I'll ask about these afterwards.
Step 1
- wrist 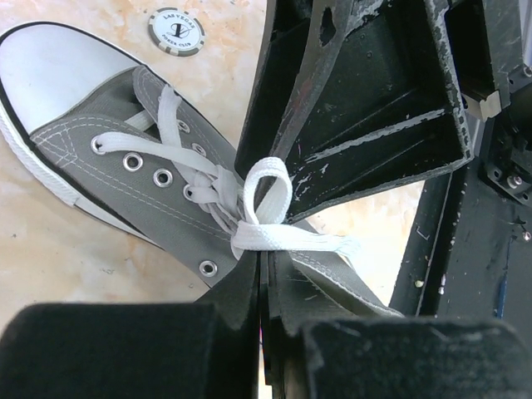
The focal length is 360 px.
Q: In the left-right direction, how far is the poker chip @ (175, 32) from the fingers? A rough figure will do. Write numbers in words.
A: sixty-six millimetres left
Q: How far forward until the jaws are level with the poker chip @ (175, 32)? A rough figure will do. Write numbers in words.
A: one hundred seventy-five millimetres
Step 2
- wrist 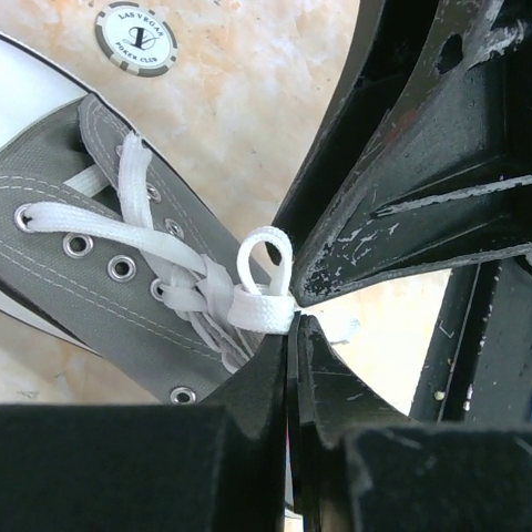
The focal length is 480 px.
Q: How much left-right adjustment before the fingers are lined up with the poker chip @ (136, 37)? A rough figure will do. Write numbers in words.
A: seventy-nine millimetres left
